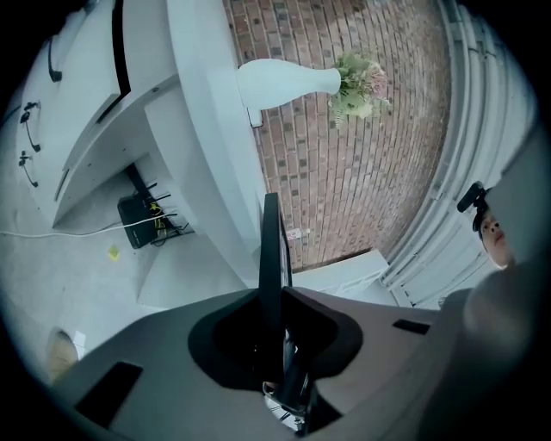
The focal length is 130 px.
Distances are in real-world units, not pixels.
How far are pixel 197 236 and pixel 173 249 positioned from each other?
170 mm

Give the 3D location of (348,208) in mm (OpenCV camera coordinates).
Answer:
(566, -77, 946)

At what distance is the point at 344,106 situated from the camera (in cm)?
21.4

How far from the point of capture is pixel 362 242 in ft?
4.305

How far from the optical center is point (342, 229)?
1.097 m

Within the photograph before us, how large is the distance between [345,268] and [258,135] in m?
1.468

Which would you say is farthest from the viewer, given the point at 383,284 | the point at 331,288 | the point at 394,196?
the point at 383,284

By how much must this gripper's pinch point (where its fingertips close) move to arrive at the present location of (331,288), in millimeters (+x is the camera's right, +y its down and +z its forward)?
(570, 688, 1107)

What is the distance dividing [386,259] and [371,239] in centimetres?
123.3

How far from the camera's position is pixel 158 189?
539 mm

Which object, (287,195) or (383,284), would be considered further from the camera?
(383,284)

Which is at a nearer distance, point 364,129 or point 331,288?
point 364,129

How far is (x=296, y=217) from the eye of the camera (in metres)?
0.925

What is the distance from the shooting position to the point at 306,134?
582 millimetres

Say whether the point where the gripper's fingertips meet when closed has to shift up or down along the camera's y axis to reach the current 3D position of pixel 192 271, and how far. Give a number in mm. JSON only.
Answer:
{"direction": "down", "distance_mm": 207}

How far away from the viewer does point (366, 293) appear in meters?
1.988

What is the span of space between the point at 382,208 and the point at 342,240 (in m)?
0.499

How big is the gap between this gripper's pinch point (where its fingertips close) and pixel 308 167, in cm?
70.4

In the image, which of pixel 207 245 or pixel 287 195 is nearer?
pixel 207 245

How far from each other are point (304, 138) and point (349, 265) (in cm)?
136.2

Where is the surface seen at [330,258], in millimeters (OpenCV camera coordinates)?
(625, 466, 1410)

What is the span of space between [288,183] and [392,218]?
1.262 m

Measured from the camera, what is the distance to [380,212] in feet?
3.407

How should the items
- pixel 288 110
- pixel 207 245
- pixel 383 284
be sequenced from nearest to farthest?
1. pixel 288 110
2. pixel 207 245
3. pixel 383 284

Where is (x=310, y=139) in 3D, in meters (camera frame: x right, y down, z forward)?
(0.176, -0.410, 0.599)

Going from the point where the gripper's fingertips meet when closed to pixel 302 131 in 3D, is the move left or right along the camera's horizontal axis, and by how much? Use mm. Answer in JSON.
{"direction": "right", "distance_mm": 123}

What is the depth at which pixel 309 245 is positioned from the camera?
1174 mm
